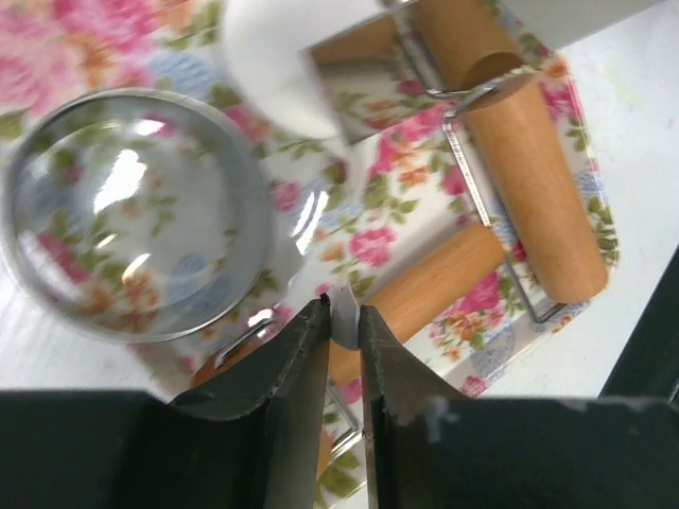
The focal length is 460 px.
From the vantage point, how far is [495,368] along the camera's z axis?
8.81 inches

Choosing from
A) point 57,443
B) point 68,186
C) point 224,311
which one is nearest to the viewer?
point 57,443

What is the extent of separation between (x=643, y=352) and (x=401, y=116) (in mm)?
229

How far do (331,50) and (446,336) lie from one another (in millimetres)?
139

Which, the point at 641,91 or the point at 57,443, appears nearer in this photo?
the point at 57,443

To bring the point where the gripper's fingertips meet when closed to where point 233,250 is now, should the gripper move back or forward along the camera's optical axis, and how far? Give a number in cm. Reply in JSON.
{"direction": "forward", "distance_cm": 3.1}

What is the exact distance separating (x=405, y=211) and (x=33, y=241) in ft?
0.452

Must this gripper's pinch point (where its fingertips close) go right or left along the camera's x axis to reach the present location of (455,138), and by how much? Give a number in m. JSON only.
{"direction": "right", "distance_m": 0.051}

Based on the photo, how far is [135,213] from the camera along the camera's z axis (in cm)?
16.6

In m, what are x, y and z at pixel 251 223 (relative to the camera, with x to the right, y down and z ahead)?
(-0.034, -0.012, 0.181)

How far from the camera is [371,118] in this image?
0.184m

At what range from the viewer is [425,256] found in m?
0.197

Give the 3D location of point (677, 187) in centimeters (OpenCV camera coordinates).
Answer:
(20.2, -4.0, 26.4)

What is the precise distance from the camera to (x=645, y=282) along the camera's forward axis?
0.889ft

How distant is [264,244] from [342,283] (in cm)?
3.9

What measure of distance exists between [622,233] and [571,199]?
0.083 m

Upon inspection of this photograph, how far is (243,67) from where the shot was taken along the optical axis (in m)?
0.168

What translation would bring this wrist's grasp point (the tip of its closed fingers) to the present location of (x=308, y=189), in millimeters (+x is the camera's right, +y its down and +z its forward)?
(-13, -45, 36)

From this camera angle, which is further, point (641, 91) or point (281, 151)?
point (641, 91)

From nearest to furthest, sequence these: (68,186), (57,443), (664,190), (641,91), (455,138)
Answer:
(57,443), (68,186), (455,138), (641,91), (664,190)

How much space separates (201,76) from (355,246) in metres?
0.088

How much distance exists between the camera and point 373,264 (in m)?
0.201

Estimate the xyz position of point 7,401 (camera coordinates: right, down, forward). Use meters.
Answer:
(-0.024, 0.011, 0.034)

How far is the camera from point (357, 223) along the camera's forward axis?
7.68 inches

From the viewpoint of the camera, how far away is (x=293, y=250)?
188 millimetres

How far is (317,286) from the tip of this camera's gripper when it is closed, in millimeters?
47

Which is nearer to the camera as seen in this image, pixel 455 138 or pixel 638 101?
pixel 455 138
